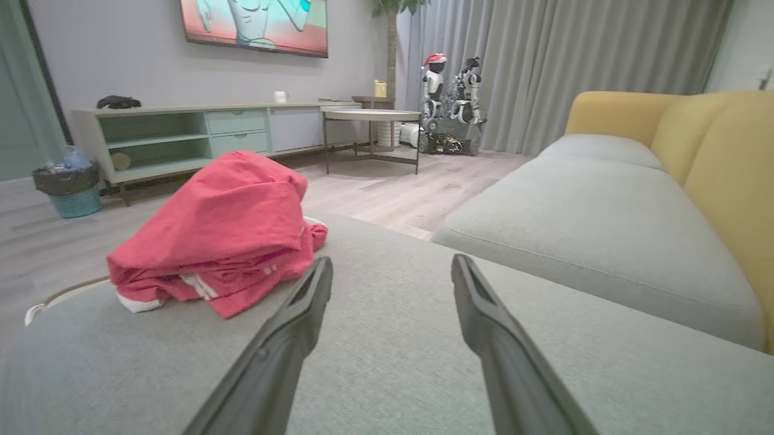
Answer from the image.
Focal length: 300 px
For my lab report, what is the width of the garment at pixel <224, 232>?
15.2 cm
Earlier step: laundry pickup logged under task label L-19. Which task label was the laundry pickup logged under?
L-19
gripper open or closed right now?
Open
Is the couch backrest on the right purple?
No, the backrest on the right is yellow.
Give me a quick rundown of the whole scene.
It's a living room with a crumpled red cloth item on a grey upholstered surface in front of the gripper, and a grey and yellow sofa to the right. A low media cabinet sits under a wall-mounted screen on the left, with a bin beside it. At the back there's a round table, a plant, grey curtains and what look like black-and-white robots.
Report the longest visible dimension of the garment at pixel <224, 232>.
24.6 cm
